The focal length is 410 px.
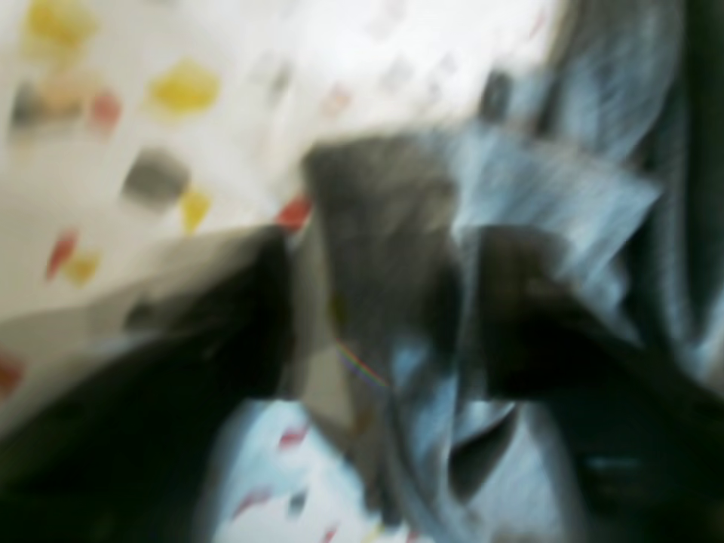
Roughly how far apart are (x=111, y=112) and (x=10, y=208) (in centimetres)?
2.5

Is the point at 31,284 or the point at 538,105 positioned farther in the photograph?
the point at 538,105

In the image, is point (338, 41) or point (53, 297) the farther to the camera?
point (338, 41)

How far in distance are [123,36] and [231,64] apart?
0.068ft

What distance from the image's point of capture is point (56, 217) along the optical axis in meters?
0.08

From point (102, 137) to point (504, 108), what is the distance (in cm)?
9.8

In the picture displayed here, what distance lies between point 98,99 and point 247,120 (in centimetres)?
2.8

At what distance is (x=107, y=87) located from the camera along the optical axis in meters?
0.09

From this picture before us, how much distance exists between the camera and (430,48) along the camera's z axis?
4.36 inches

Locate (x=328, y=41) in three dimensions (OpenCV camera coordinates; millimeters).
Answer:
(-8, -57, 102)

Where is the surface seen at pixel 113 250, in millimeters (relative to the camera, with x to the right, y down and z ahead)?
(-49, -4, 85)

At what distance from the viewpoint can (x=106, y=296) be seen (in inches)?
3.38

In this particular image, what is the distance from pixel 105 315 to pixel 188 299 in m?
0.01

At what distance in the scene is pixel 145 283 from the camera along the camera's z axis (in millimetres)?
88

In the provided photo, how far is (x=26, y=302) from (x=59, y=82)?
0.141 ft

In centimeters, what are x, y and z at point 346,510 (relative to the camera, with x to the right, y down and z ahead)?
(-0.4, 7.1, 12.2)

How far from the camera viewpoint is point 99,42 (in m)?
0.09

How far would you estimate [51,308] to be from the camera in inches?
3.24

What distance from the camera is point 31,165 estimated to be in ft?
0.26

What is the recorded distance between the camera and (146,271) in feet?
0.29
